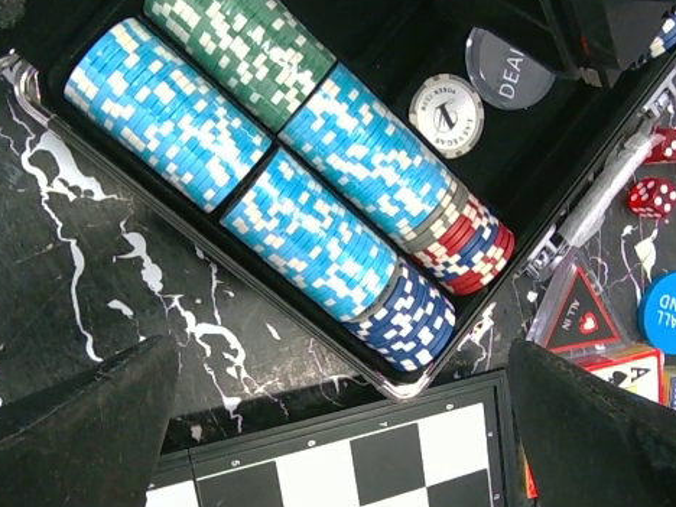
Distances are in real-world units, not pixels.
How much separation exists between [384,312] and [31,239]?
153 mm

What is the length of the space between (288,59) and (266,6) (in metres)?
0.021

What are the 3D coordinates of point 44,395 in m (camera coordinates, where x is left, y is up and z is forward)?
(0.053, -0.025, 0.100)

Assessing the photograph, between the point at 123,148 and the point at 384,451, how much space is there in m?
0.178

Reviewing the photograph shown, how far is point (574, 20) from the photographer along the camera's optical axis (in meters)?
0.185

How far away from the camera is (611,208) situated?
31.8 centimetres

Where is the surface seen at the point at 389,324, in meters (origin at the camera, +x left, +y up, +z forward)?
(-0.022, -0.030, 0.237)

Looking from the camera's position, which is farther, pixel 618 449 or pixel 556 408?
pixel 556 408

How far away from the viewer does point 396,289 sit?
0.776ft

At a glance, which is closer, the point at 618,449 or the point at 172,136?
the point at 618,449

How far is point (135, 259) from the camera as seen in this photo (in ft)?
0.829

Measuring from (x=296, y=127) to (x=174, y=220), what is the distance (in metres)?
0.060

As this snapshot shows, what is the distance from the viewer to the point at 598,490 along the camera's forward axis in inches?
3.65

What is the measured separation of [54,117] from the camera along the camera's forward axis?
0.209 meters

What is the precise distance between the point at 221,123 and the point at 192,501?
162 millimetres

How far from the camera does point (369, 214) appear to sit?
0.245 metres

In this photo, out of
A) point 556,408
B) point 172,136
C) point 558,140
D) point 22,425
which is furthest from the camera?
point 558,140

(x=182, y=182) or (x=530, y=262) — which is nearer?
(x=182, y=182)

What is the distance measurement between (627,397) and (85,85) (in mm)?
195

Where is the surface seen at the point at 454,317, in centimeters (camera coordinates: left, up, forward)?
(-5.2, -2.8, 25.0)

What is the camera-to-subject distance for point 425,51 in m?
0.271

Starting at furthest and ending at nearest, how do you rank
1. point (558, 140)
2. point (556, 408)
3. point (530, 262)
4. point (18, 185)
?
point (530, 262), point (558, 140), point (18, 185), point (556, 408)

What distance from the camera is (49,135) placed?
0.241 metres
